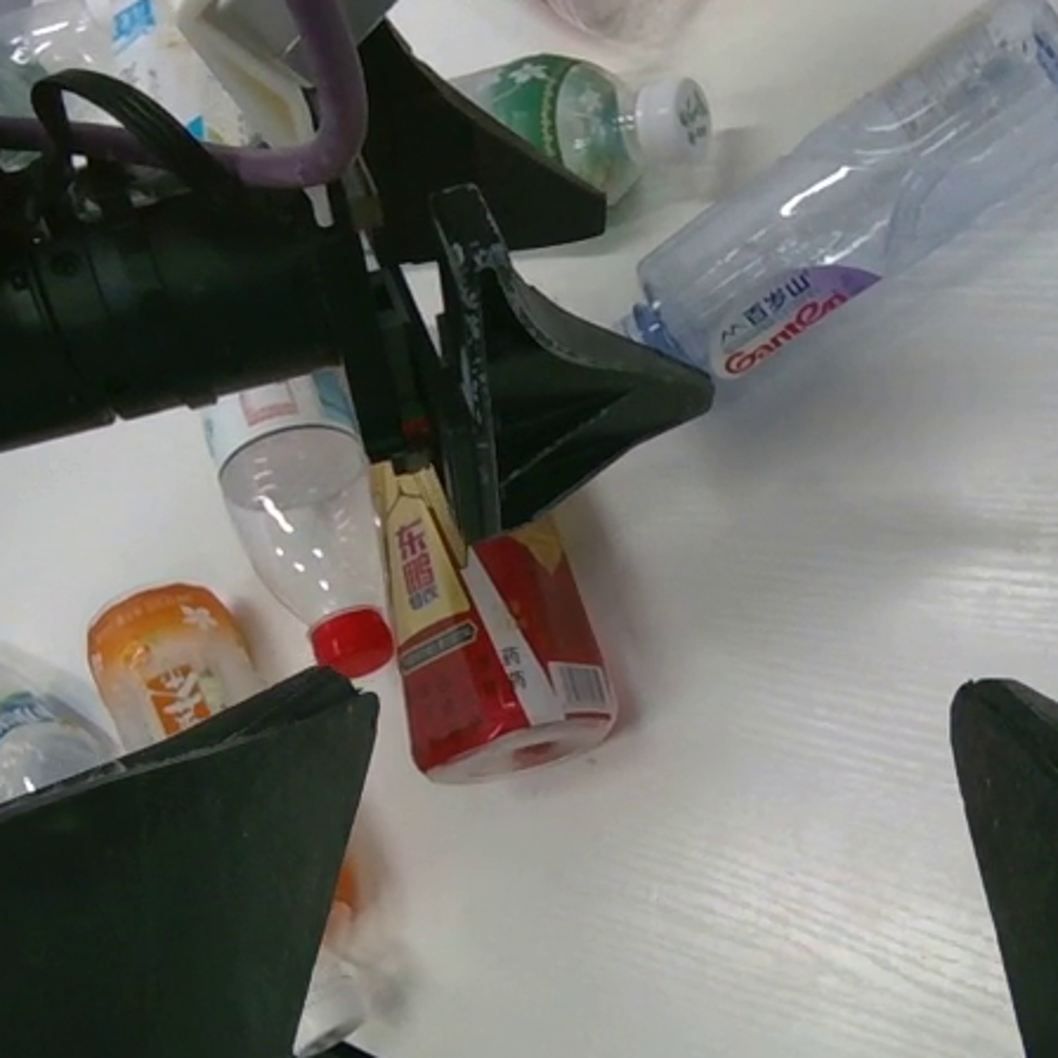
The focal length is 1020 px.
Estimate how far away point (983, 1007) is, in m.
0.318
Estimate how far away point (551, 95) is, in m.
0.376
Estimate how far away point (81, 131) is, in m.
0.217
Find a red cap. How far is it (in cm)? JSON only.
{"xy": [353, 638], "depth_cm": 41.5}
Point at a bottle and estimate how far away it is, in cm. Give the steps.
Pixel: (957, 140)
Edge pixels: (812, 135), (908, 266)
Apparent span = √((908 − 812)² + (266 − 135)²) = 162 px
Actual span ≈ 5.4 cm
Depth = focal length × actual span / apparent span = 1020 × 5.4 / 162 = 34.0 cm
